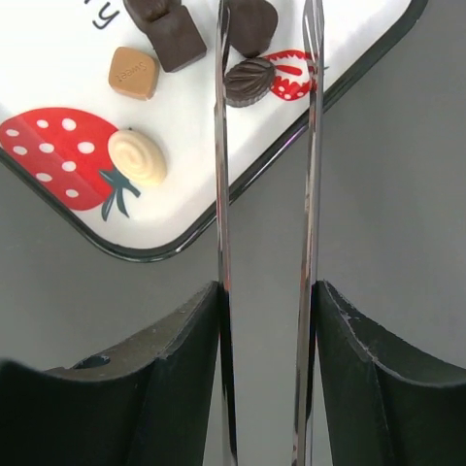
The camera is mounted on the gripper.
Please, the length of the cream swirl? 0.04 metres
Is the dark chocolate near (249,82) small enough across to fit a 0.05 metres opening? yes
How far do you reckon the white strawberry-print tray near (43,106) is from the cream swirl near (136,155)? 0.06 metres
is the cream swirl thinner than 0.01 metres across no
